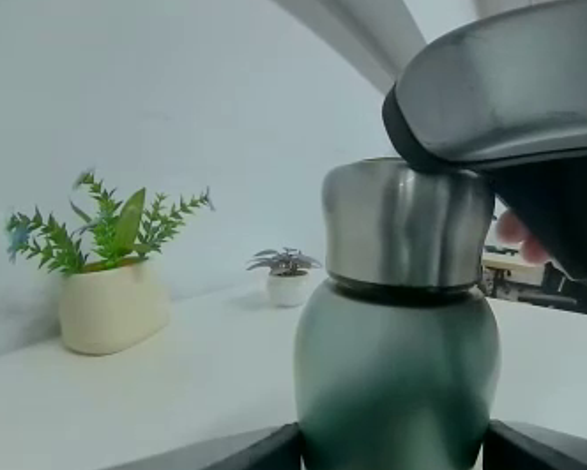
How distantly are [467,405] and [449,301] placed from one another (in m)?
0.029

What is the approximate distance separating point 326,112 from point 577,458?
0.752m

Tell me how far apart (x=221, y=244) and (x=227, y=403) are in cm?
34.3

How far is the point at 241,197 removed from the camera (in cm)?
51.6

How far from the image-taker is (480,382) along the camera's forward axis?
0.049 metres

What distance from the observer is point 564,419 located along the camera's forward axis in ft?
0.279

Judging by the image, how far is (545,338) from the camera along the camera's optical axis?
200 millimetres

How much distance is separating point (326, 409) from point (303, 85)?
67.2 centimetres

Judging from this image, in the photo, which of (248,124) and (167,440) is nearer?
(167,440)

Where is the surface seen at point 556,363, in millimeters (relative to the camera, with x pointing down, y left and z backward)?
(114, -241, -148)

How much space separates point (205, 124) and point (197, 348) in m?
0.353

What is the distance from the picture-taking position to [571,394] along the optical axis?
103 millimetres

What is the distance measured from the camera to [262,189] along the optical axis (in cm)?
55.2

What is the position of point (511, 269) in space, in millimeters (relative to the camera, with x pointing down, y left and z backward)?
(131, -1072, -1025)

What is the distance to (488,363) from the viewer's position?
0.051m

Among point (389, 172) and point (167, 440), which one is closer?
point (389, 172)

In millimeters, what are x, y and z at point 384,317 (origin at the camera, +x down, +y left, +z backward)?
(19, -20, -56)

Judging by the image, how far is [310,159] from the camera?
65.0 centimetres

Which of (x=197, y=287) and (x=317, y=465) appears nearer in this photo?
(x=317, y=465)

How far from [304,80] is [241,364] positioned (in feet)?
2.005

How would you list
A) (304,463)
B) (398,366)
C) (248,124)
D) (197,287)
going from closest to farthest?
1. (398,366)
2. (304,463)
3. (197,287)
4. (248,124)

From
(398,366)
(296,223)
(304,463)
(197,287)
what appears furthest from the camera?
(296,223)

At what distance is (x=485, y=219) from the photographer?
0.185 feet
